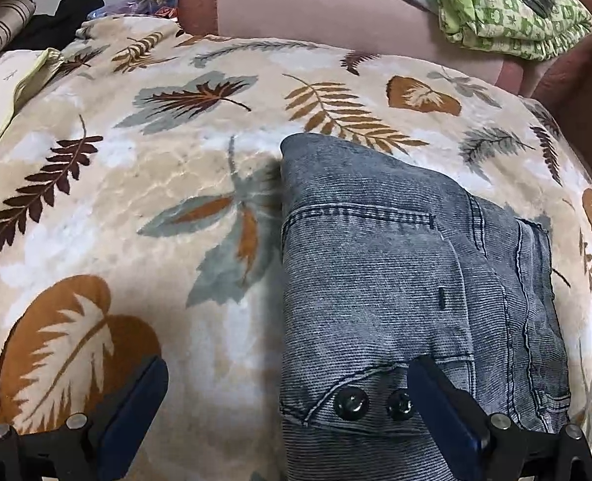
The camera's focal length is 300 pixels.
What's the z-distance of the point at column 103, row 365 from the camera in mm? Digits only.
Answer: 137
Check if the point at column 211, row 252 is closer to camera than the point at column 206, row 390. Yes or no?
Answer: no
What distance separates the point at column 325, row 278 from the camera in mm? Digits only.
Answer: 141
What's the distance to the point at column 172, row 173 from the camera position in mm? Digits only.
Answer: 230
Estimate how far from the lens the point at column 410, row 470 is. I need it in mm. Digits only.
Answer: 93
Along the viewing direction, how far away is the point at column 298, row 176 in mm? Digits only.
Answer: 180
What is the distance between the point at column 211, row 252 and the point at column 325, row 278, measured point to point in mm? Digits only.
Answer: 87
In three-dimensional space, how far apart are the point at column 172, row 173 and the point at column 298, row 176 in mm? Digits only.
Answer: 115
